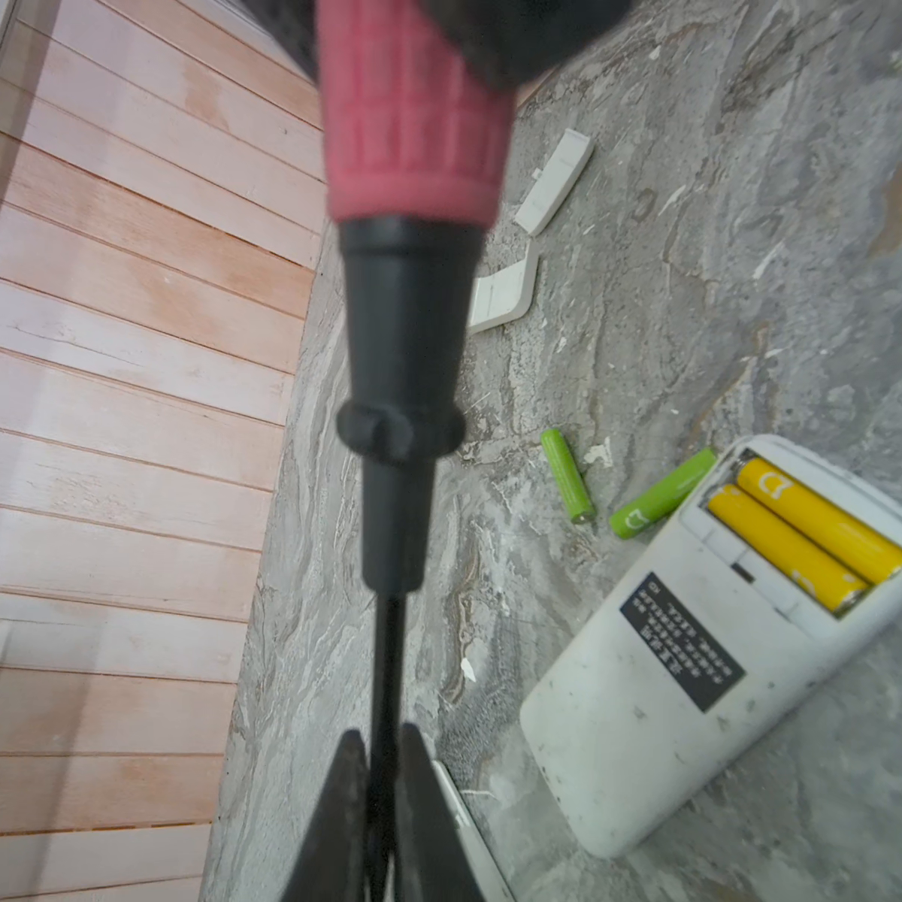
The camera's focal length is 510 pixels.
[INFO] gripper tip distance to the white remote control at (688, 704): 4.2 in
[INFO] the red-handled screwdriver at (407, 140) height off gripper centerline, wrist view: Up 3.6 in
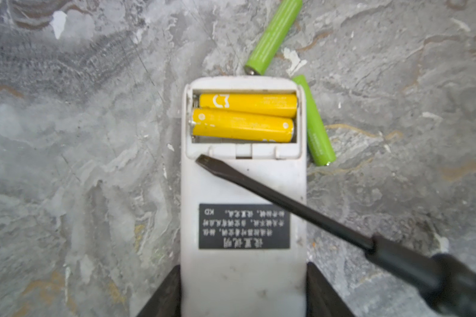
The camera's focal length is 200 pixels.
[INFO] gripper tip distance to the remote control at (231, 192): 1.6 in
